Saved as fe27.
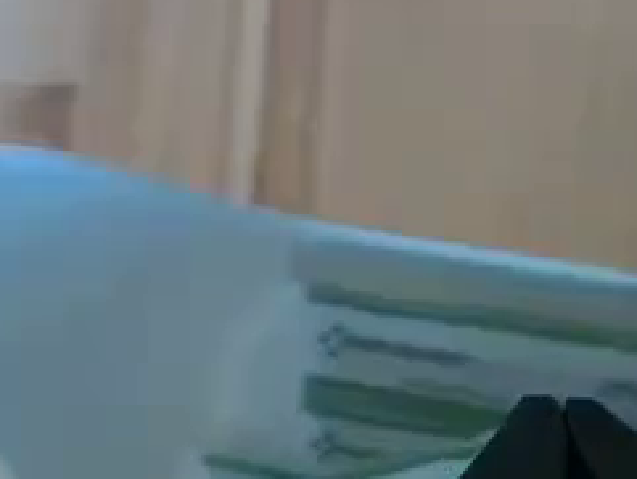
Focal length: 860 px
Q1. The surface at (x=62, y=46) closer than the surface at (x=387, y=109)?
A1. No.

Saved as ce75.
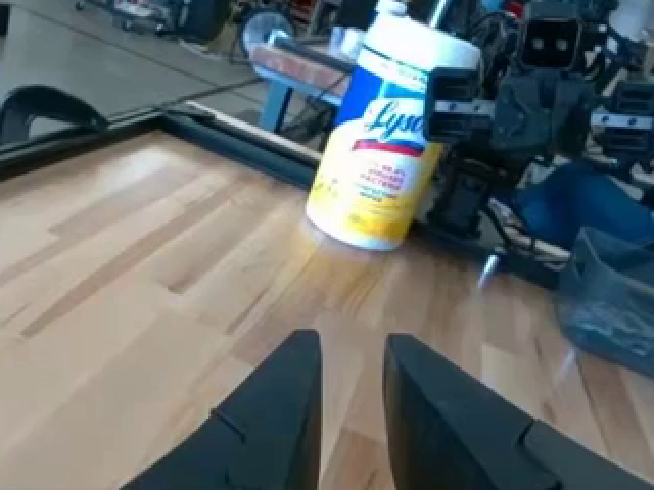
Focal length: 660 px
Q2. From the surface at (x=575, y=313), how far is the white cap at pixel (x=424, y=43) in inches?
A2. Close to 11.4 inches.

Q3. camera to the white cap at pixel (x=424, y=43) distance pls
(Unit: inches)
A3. Estimated at 22.9 inches.

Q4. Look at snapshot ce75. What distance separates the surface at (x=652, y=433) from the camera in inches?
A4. Somewhere near 20.4 inches.

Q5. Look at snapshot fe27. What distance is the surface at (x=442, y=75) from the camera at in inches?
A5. Roughly 6.7 inches.

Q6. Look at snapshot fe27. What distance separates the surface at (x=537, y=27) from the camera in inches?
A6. I'd estimate 6.4 inches.

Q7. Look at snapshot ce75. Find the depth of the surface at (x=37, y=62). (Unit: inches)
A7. It's about 155.2 inches away.

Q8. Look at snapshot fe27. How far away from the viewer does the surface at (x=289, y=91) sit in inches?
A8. 7.2 inches from the camera.

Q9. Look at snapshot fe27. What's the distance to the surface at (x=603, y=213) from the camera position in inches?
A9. The surface at (x=603, y=213) sits about 6.0 inches away.

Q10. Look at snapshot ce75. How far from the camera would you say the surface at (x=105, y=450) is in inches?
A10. Depth: 12.3 inches.

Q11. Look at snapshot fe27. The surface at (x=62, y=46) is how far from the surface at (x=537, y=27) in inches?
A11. I'd say 4.2 inches.

